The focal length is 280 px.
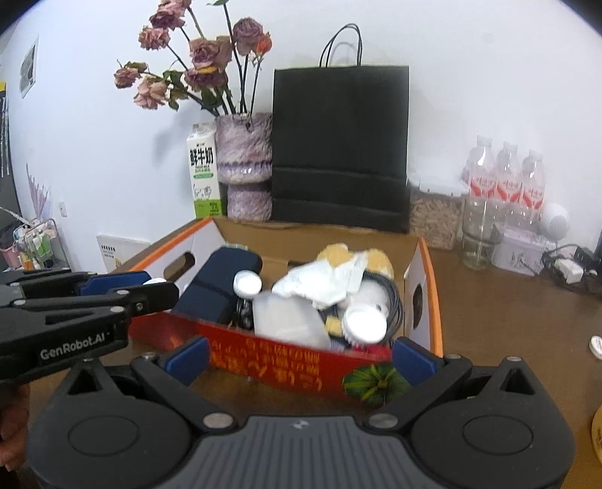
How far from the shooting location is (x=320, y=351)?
0.610 feet

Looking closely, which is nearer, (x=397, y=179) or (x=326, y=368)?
(x=326, y=368)

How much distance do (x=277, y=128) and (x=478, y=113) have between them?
40.8cm

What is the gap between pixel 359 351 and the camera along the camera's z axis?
227 millimetres

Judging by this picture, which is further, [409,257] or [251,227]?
[251,227]

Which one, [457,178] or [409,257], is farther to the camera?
[457,178]

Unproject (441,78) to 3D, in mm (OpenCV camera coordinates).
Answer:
(277, -342, 441)

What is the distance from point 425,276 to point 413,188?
22.4 cm

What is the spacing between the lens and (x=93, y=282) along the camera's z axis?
152 millimetres

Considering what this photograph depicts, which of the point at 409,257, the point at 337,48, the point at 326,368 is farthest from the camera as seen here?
the point at 337,48

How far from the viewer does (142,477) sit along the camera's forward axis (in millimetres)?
30

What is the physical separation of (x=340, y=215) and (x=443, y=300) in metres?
0.25

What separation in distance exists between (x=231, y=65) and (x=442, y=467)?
677 mm

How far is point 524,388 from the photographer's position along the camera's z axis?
57 mm

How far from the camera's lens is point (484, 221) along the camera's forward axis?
1.384 ft

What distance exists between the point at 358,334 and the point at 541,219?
0.51 m

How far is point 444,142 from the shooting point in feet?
1.63

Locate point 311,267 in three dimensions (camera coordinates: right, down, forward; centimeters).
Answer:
(1.1, 2.4, 29.3)

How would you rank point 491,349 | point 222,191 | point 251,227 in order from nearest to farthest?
point 491,349 < point 251,227 < point 222,191

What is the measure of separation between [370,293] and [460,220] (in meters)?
0.29

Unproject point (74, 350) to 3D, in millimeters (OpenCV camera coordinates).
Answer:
(-89, 38, 77)

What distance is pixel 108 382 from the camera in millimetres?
59

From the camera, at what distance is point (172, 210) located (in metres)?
0.83
